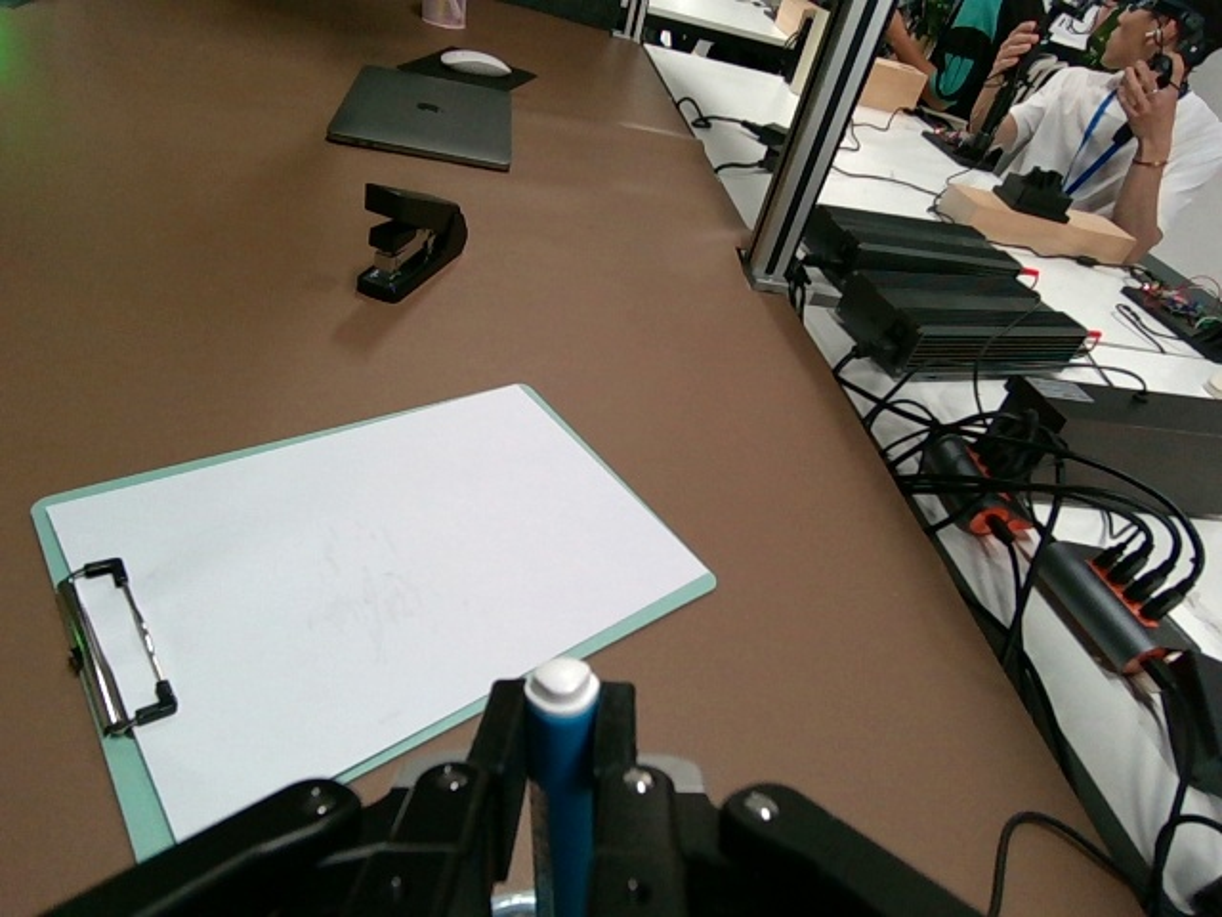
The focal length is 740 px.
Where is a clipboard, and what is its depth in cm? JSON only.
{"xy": [333, 581], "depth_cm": 38.6}
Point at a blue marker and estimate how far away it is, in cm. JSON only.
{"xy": [562, 688], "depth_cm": 14.3}
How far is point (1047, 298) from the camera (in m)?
1.025
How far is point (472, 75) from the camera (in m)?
1.198
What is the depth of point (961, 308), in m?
0.756
